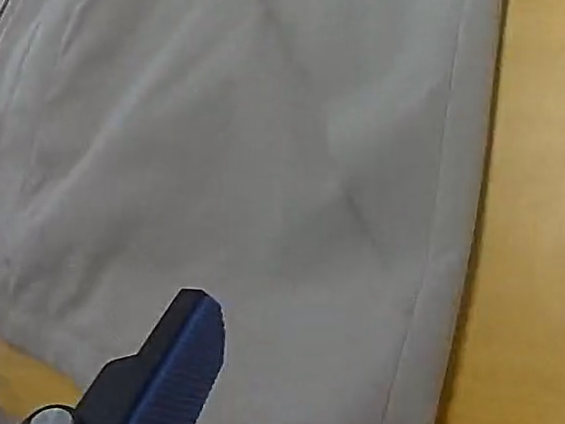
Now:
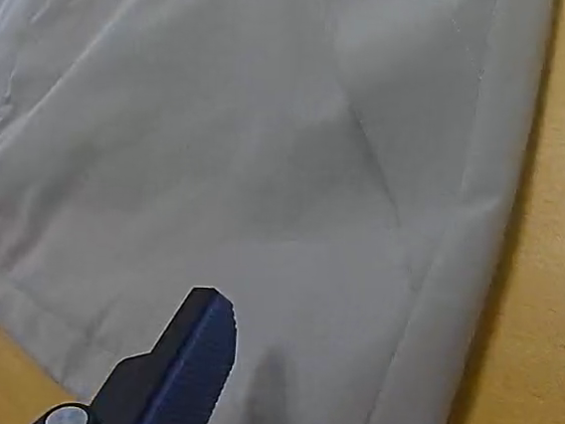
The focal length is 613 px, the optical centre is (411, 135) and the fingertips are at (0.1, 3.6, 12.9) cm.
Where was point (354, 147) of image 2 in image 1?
[349, 217]
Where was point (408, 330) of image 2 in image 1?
[404, 349]
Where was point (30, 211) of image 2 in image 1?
[77, 273]
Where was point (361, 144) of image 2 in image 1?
[354, 214]
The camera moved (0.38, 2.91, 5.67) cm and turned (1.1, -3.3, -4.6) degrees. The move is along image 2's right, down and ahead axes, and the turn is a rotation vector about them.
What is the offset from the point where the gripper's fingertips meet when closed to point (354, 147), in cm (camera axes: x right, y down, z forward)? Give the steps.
In image 1: (349, 217)
Lens distortion: small
Without the rotation = (349, 217) rotated by (-1.1, 3.3, 4.6) degrees = (378, 225)
Shift in y = 225 - 147 = 78 px
Pixels from centre = 225 - 135 = 90 px
Depth = (focal length · move down - pixels from centre · move ahead) / shift = (613 · 2.91 - 90 · 5.67) / 78 = (1783.83 - 510.3) / 78 = 1273.53 / 78 = 16.3 cm
Right of the camera = (x - centre x) · depth / focal length = (354 - 411) · 16.3 / 613 = -1.5 cm
Down from the camera = (y - centre y) · depth / focal length = (147 - 135) · 16.3 / 613 = 0.3 cm
From the fingertips = (right, down, depth) - fingertips = (-1.5, 0.3, 16.3) - (0.1, 3.6, 12.9) = (-1.6, -3.3, 3.4) cm
Would the fingertips close on that exact spot? no
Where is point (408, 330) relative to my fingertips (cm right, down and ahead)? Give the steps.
In image 1: (404, 349)
Lens distortion: too large to triangulate
Depth ≈ 13.6 cm
Right of the camera ≈ -0.1 cm
Down from the camera ≈ 4.5 cm
From the fingertips = (right, down, depth) - fingertips = (-0.1, 4.5, 13.6) - (0.1, 3.6, 12.9) = (-0.2, 0.9, 0.7) cm
Would the fingertips close on that exact spot? maybe
